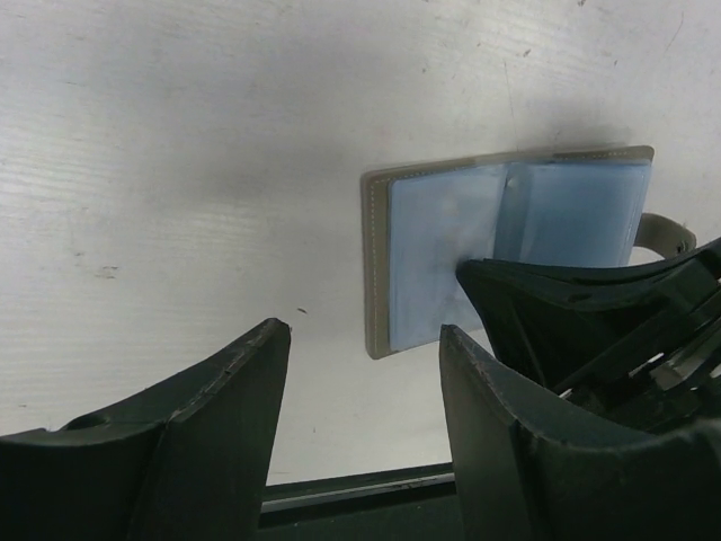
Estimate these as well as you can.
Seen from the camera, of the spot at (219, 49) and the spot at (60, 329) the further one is the spot at (60, 329).
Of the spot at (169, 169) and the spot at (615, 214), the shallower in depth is the spot at (169, 169).
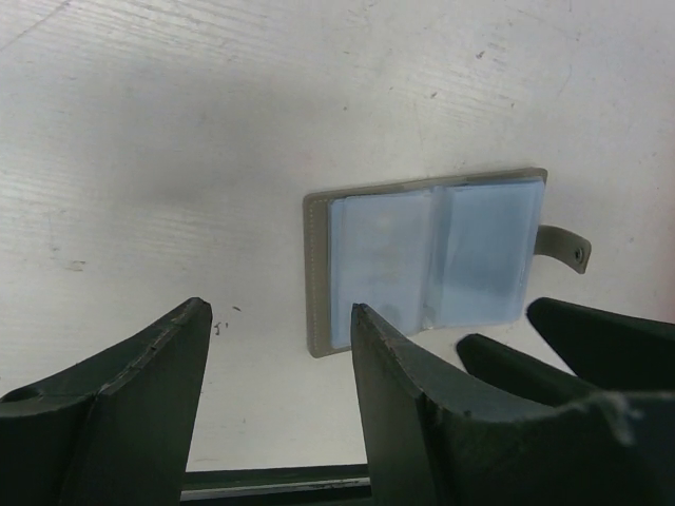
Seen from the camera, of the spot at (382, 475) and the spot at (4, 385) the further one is the spot at (4, 385).
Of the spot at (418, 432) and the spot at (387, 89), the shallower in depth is the spot at (418, 432).
